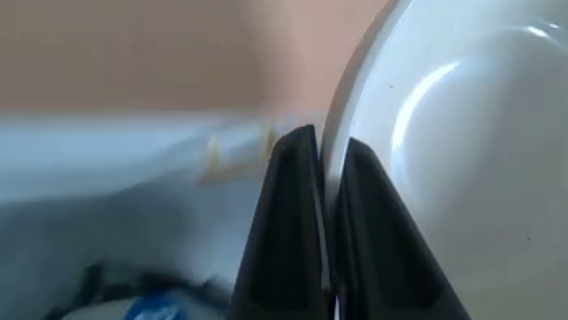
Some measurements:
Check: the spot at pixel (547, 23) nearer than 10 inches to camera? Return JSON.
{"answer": true}
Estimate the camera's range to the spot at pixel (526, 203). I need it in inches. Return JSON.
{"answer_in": 7.8}
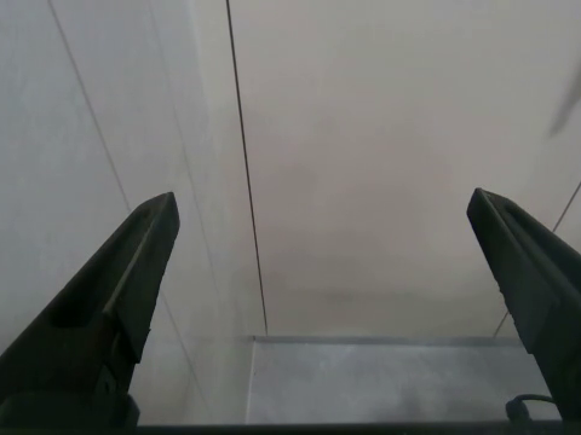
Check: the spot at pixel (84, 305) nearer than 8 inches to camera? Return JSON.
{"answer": true}
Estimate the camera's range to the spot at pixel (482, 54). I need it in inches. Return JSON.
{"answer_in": 15.4}
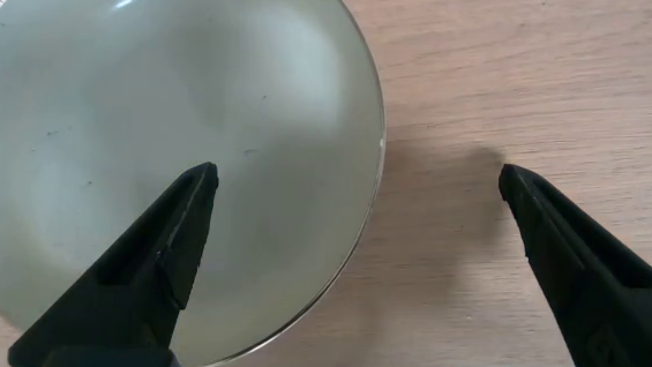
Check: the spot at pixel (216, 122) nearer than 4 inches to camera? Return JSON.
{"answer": false}
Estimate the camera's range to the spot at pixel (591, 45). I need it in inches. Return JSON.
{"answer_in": 5.5}
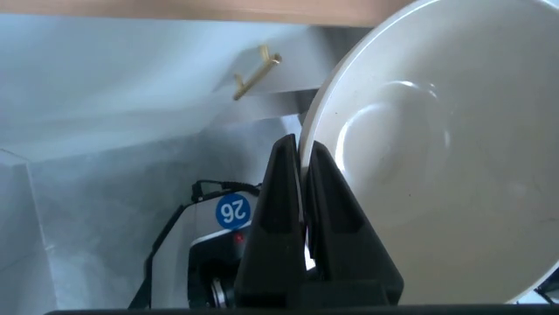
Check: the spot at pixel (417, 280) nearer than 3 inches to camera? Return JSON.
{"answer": false}
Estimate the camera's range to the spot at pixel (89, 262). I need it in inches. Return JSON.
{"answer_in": 30.9}
